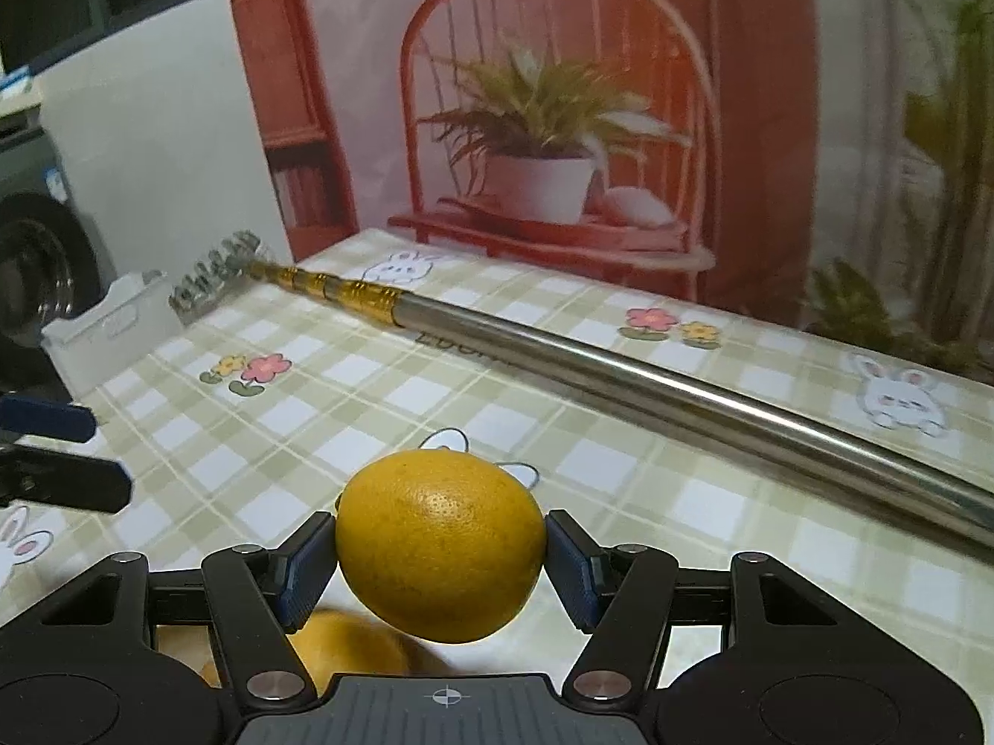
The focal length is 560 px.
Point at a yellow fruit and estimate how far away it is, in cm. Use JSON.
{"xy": [438, 535], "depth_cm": 13.0}
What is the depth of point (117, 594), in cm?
7.2
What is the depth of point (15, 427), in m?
0.22
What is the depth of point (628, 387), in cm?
32.0
